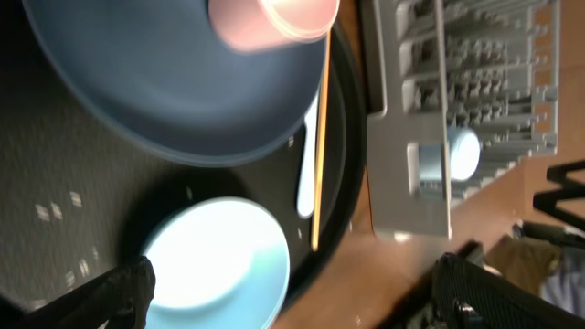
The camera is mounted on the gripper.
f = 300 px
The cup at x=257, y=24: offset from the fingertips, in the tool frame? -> 2.4 centimetres left, 7.0 centimetres up, 14.6 centimetres forward
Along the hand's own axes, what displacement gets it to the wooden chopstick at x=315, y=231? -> 2.3 centimetres right, 13.5 centimetres down, 18.7 centimetres forward
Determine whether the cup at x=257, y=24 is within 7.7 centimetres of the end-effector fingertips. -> no
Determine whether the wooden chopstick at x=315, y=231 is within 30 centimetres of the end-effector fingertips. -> yes
